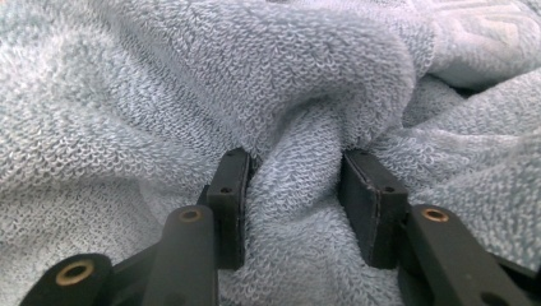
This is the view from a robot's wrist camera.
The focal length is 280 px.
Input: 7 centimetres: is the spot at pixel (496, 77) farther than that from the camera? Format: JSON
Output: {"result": true}
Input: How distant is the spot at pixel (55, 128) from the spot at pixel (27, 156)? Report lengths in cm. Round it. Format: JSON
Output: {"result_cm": 1}
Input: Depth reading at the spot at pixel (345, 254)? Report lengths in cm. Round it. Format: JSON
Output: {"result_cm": 8}
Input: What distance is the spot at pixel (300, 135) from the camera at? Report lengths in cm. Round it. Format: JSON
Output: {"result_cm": 10}
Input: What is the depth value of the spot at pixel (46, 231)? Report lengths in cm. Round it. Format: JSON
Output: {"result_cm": 10}
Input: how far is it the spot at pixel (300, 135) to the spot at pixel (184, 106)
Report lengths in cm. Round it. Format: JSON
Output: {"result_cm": 5}
